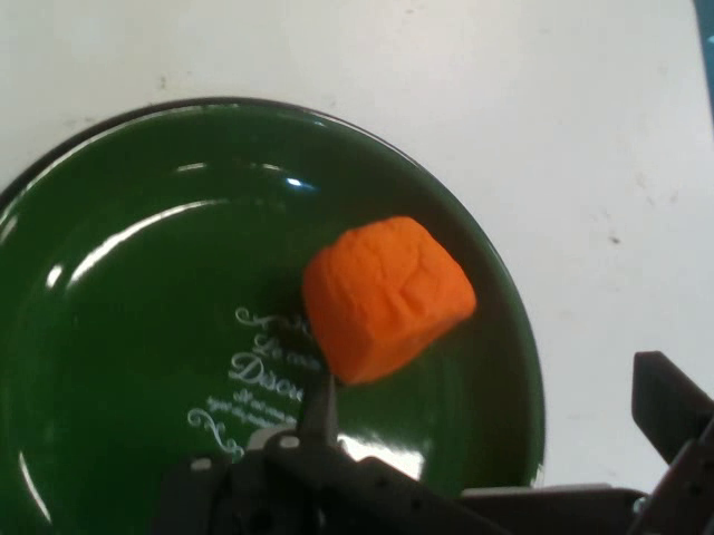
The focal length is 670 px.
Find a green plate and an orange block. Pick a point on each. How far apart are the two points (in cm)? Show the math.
Green plate: at (124, 336), depth: about 25.9 cm
Orange block: at (387, 294), depth: about 25.7 cm
Difference in the image plane: about 10.2 cm
Depth difference = 25.9 - 25.7 = 0.2 cm
Distance = sqrt(difference in the image plane^2 + depth difference^2) = sqrt(10.2^2 + 0.2^2) = 10.2 cm
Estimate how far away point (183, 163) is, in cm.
28.3
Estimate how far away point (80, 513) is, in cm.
23.4
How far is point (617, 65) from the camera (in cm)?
43.9
